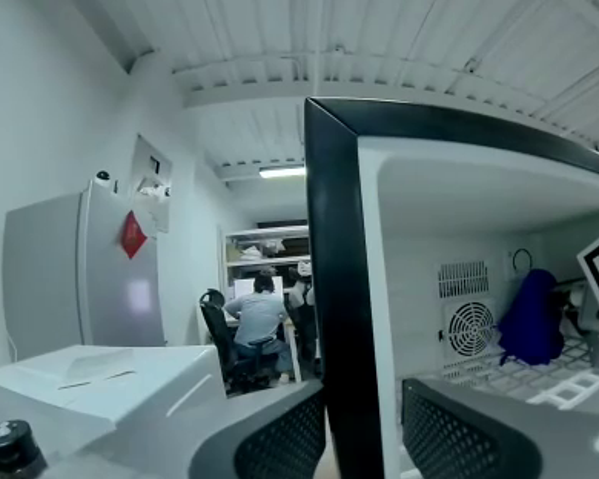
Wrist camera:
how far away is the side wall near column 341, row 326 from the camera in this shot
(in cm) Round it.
8 cm

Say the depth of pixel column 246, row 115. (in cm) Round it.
256 cm

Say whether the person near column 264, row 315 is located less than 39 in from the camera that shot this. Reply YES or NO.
NO

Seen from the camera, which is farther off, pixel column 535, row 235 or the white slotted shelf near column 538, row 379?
pixel column 535, row 235

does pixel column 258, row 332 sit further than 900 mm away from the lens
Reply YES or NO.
YES

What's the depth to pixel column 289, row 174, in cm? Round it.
310 cm

